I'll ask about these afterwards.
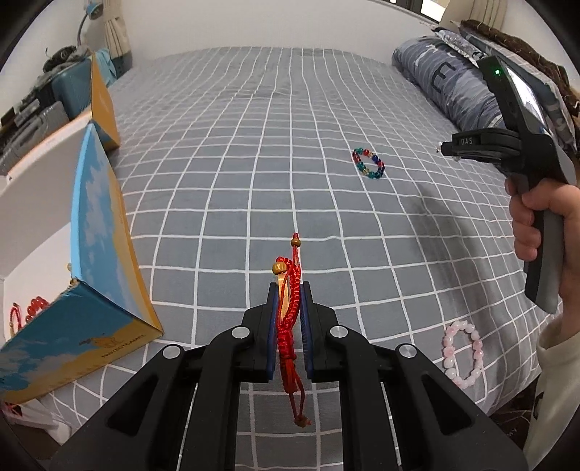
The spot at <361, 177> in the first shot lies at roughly 0.303m from the camera.
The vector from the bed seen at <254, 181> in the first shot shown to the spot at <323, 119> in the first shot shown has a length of 0.264m.
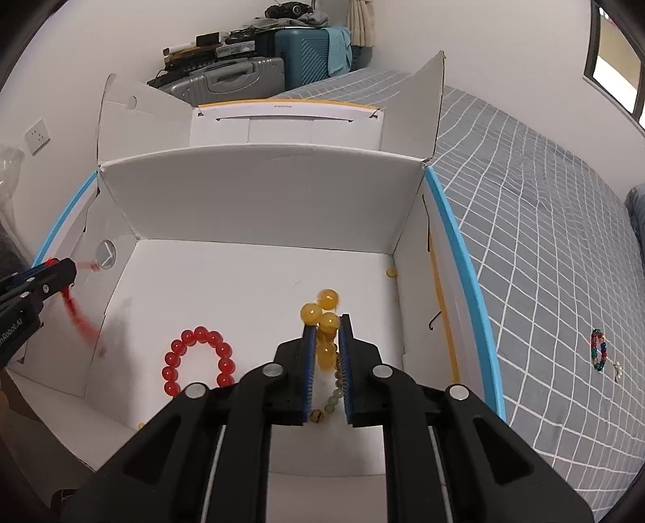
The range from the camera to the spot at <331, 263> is 0.258m.
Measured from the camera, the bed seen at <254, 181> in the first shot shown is 0.277m away.
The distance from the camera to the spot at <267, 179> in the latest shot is 0.200m.
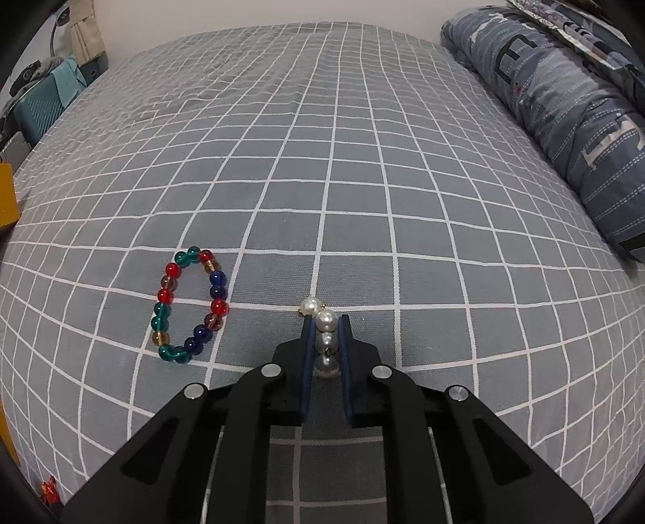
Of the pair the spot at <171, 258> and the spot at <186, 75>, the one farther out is the spot at <186, 75>.
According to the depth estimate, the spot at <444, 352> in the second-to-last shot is 0.131m from the camera.
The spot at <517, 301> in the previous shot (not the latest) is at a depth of 0.243m.
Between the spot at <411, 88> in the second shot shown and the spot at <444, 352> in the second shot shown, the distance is 0.275m.
